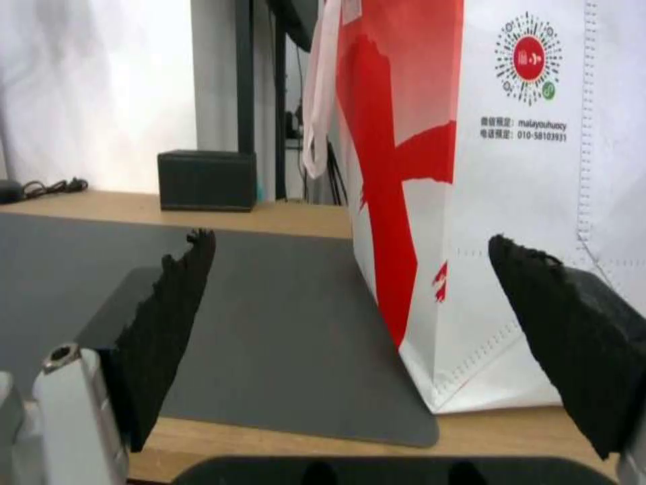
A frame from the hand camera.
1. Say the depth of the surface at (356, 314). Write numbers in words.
thirty-seven centimetres
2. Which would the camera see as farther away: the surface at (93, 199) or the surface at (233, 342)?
the surface at (93, 199)
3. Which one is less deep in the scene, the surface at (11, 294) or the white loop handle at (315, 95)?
the white loop handle at (315, 95)
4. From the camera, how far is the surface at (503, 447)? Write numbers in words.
twenty-two centimetres
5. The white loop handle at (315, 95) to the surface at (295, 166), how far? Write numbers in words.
one hundred seventy-five centimetres
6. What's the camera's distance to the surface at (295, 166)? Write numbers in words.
two hundred two centimetres
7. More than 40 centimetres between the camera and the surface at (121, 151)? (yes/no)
yes
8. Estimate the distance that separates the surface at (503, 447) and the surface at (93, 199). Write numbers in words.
ninety-two centimetres
